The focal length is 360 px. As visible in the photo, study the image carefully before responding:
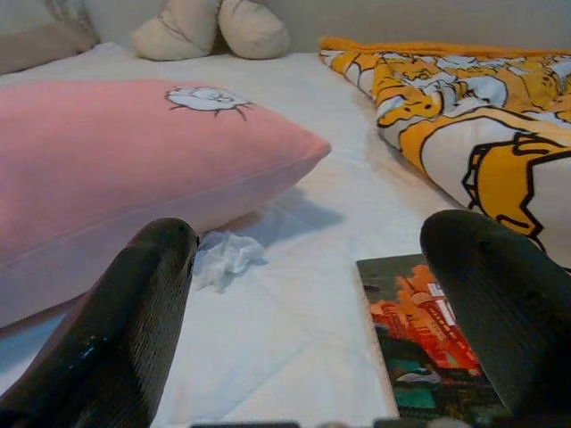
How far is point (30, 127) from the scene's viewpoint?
0.816 ft

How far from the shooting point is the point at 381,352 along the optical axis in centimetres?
25.1

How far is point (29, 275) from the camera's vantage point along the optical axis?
0.238 m

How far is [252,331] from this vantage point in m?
0.272

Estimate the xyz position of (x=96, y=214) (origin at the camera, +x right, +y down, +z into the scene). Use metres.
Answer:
(-0.130, 0.002, 0.251)

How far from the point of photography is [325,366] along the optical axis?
249 mm

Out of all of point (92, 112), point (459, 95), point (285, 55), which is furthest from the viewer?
point (285, 55)

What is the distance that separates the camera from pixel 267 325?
276mm

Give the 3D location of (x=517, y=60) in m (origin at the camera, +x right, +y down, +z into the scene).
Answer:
(0.612, -0.399, 0.954)

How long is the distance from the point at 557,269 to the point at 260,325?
0.233m

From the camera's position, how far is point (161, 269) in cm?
7.4

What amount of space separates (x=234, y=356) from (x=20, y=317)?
150 mm

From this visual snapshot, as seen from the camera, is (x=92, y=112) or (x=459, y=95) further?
(x=459, y=95)

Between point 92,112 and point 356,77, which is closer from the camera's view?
point 92,112

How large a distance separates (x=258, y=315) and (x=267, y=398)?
6.4cm

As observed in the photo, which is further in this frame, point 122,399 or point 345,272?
point 345,272

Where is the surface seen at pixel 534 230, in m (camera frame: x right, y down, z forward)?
(0.216, 0.016, 0.313)

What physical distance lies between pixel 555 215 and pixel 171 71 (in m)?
0.874

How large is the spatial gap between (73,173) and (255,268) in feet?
0.526

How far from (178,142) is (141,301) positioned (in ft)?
0.774

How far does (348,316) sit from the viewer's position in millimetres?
280

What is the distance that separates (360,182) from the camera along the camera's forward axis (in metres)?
0.457

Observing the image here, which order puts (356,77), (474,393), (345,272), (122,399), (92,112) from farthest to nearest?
(356,77) > (345,272) > (92,112) > (474,393) > (122,399)
